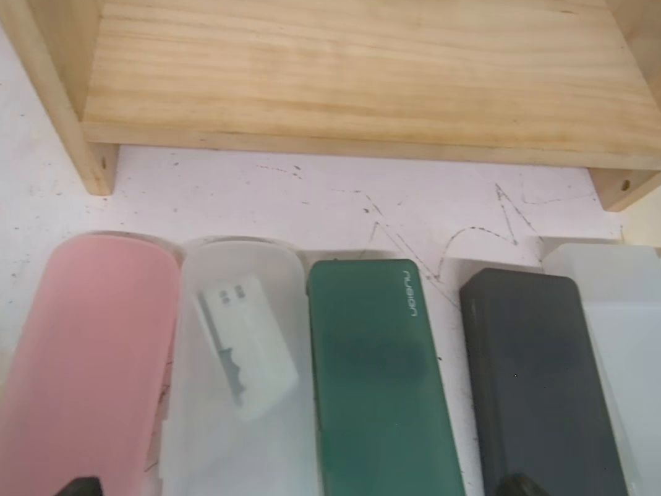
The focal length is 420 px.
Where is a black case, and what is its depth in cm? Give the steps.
Pixel: (543, 427)
Endpoints: (479, 441), (607, 411)
Apparent size = sqrt((607 - 479)^2 + (441 - 411)^2) = 131 px
Real size ≈ 7.7 cm
Distance from the camera = focal length * real size / apparent size = 420 * 7.7 / 131 = 24.7 cm
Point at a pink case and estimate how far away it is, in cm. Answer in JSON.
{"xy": [69, 424], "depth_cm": 20.3}
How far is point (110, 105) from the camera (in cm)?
22.3
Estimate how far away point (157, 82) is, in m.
0.234
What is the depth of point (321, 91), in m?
0.250
